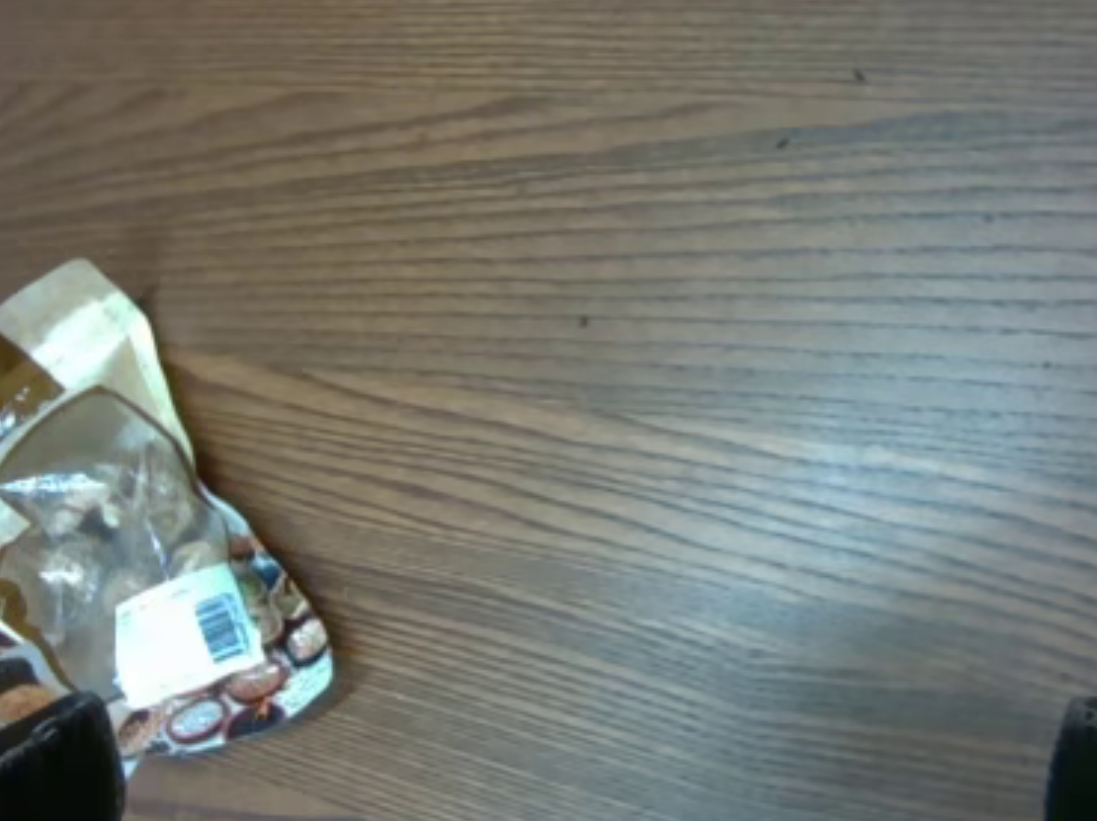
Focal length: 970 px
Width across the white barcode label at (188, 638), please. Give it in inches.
Best guess: 2.0 inches.
